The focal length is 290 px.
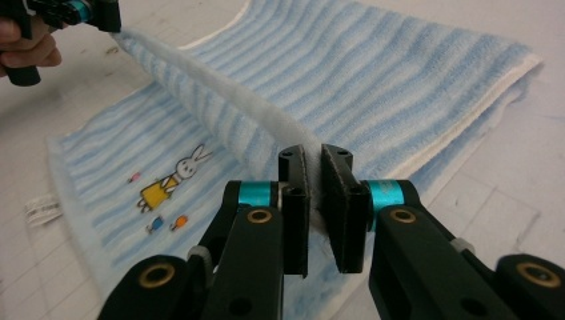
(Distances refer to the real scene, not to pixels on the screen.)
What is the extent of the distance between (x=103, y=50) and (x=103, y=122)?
0.499 ft

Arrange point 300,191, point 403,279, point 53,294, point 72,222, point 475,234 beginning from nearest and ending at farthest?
point 403,279, point 300,191, point 475,234, point 53,294, point 72,222

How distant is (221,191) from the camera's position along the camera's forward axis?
0.184 m

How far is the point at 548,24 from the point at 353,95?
0.150m

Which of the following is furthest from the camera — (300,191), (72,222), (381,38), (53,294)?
(381,38)

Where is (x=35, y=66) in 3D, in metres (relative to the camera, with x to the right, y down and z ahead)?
(-0.240, -0.091, 0.280)

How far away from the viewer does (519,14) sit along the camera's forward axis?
8.75 inches

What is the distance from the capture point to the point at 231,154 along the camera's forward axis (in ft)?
0.652

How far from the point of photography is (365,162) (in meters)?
0.169

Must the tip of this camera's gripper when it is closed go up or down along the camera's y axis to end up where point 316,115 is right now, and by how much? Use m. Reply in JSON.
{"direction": "up", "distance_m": 0.038}

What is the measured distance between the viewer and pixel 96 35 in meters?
0.393

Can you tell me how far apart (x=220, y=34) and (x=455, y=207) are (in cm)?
27.7

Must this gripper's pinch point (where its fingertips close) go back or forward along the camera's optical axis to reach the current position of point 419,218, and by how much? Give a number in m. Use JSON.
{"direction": "back", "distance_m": 0.046}

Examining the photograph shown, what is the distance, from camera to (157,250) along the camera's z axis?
6.70 inches

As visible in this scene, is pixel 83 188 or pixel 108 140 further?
pixel 108 140

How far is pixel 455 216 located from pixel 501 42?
121 mm

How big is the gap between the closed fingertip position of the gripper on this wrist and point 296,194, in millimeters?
35

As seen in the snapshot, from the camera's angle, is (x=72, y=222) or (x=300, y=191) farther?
(x=72, y=222)

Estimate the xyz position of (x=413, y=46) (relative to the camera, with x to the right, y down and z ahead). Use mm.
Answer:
(98, -84, 214)

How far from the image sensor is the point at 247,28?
0.306 m

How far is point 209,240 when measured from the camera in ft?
0.226

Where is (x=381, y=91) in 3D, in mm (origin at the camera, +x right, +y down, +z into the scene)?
(69, -47, 201)

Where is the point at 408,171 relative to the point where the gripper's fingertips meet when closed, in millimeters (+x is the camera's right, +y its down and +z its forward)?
(61, 0, 47)

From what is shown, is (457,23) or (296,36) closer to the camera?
(457,23)

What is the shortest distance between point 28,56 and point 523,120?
394mm

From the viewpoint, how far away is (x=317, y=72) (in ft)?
0.769

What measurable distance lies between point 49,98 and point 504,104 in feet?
1.365
